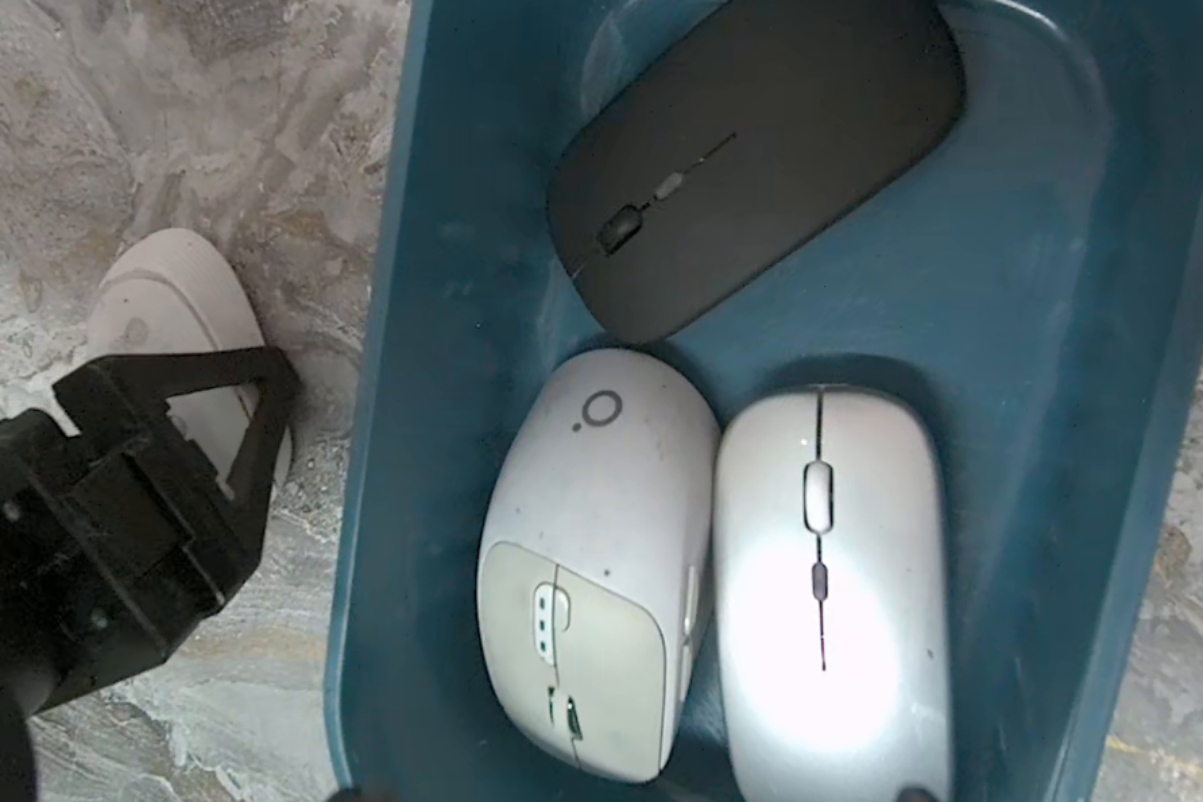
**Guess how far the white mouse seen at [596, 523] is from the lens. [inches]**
9.0 in

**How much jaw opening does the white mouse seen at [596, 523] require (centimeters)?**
6.0 cm

